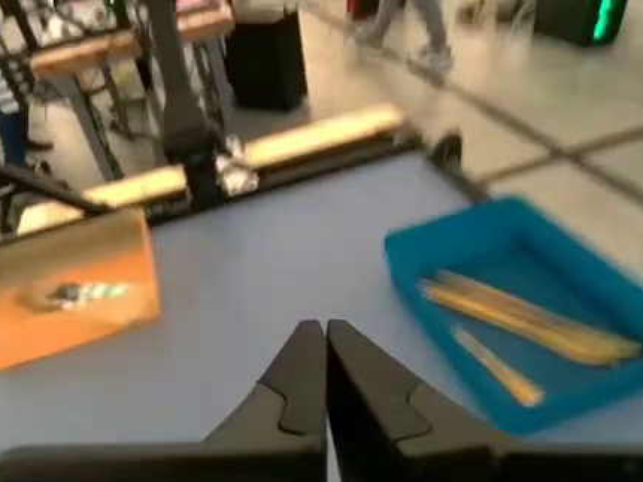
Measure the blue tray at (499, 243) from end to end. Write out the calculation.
Actual size ≈ 25.2 cm
Edge pixels: (472, 208), (615, 399)
Apparent size = √((615 - 472)² + (399 - 208)²) = 239 px
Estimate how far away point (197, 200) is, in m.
0.78
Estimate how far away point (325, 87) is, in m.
3.25
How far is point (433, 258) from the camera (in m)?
0.59
